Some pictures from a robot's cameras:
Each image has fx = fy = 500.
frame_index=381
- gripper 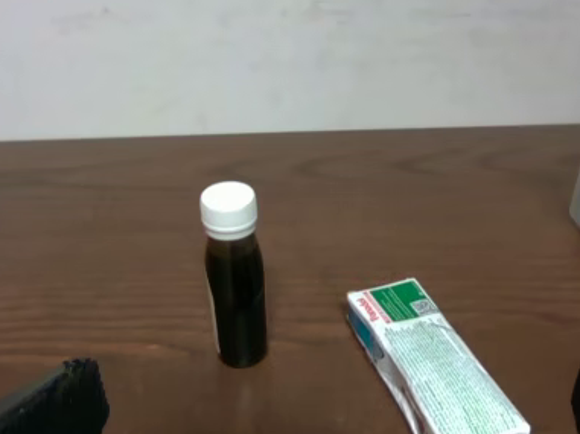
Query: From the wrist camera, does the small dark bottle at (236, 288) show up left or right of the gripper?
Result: Left.
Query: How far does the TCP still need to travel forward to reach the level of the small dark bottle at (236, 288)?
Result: About 154 mm.
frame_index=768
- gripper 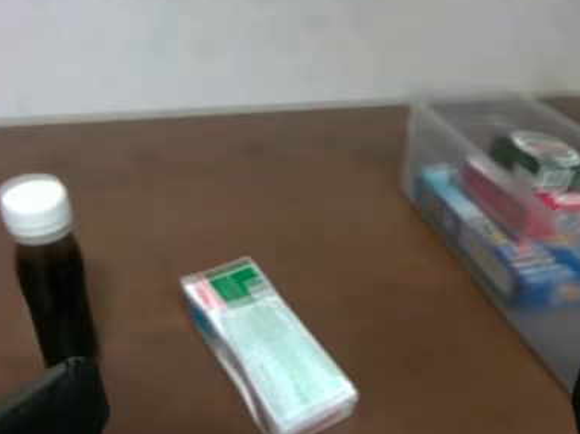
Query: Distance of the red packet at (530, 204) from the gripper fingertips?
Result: About 256 mm.
